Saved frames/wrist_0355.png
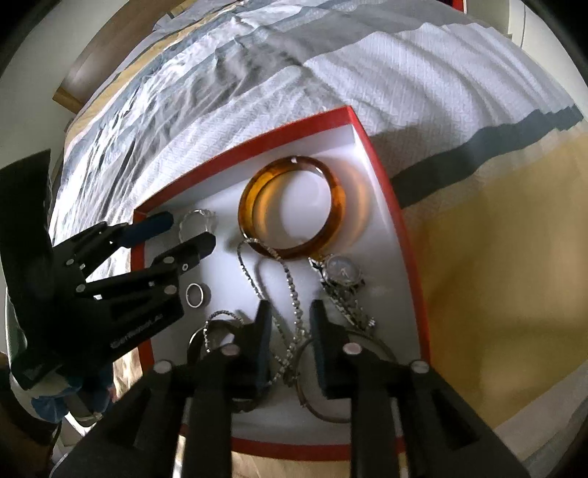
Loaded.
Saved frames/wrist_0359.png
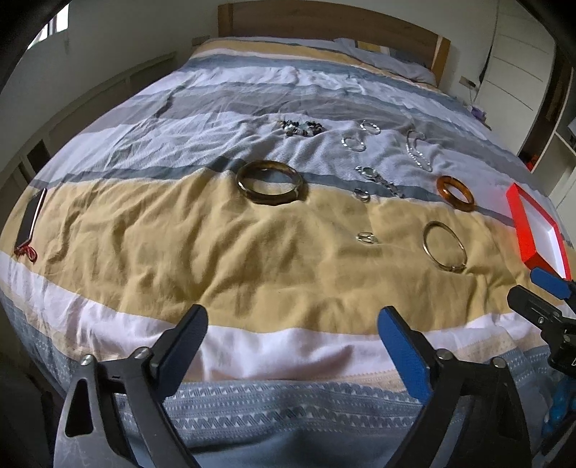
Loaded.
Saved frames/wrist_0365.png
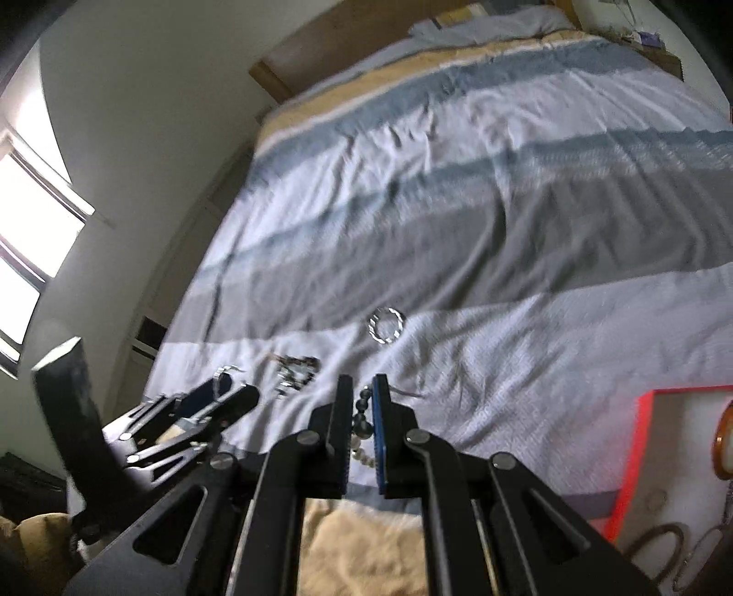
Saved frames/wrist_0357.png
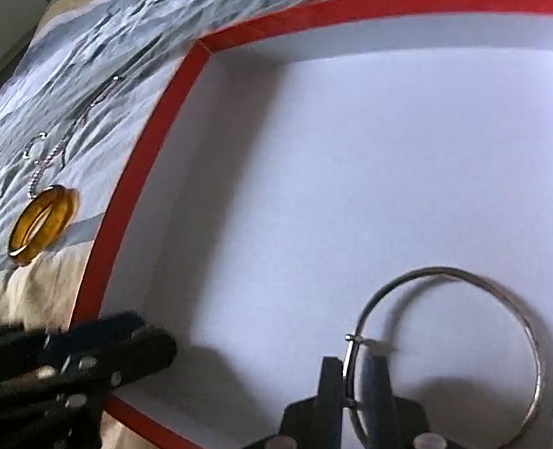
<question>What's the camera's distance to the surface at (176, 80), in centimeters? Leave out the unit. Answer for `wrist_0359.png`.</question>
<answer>58.4</answer>
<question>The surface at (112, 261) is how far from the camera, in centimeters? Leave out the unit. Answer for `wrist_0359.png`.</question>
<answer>18.0</answer>
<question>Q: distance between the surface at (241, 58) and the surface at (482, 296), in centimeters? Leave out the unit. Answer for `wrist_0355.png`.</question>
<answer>39.8</answer>
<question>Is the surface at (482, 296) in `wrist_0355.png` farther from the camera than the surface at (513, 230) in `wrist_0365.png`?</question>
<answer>no</answer>
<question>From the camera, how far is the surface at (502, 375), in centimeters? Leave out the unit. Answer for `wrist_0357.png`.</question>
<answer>10.1</answer>
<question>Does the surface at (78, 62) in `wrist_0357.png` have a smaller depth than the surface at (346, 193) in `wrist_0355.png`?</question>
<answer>no</answer>
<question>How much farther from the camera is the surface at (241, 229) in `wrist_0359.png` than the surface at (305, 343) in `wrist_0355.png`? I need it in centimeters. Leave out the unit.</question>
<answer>6.6</answer>
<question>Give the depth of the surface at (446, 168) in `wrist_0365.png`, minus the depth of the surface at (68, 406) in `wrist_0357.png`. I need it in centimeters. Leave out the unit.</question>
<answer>29.5</answer>
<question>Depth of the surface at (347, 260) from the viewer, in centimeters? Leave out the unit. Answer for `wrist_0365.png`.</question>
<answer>41.1</answer>
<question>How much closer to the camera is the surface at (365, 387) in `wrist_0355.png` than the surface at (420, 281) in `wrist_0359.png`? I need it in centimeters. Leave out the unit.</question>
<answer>11.4</answer>
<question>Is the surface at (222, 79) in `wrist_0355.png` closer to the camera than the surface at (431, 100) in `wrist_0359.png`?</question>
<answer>yes</answer>
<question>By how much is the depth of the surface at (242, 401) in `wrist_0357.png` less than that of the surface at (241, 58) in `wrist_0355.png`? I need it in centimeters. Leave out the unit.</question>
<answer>10.7</answer>
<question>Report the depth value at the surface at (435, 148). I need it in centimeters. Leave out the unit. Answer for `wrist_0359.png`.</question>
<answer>36.5</answer>
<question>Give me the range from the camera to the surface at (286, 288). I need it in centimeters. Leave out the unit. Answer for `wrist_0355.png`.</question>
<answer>14.8</answer>
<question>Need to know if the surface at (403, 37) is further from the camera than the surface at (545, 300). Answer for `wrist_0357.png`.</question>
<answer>yes</answer>
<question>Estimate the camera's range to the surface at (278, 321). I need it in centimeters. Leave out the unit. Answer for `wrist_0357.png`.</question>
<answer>15.0</answer>
